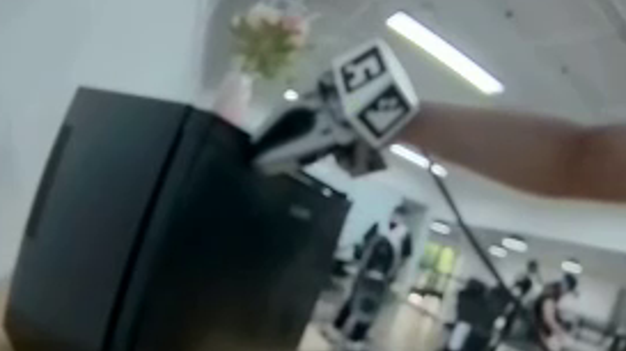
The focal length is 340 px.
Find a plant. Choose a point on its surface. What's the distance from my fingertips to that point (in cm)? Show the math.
Where the fingertips would meet: pixel (359, 340), depth ≈ 11.0 cm
Plant: pixel (269, 35), depth ≈ 60.3 cm
Ahead = object depth - fingertip depth = 60.3 - 11.0 = 49.3 cm
Right of the fingertips ≈ -13.0 cm
Down from the fingertips ≈ -32.3 cm
Straight-line distance = √(ahead² + right² + down²) = √(49.3² + (-13.0)² + (-32.3)²) = 60.4 cm
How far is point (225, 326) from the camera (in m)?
0.43
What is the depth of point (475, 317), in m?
2.92
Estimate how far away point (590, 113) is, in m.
3.82
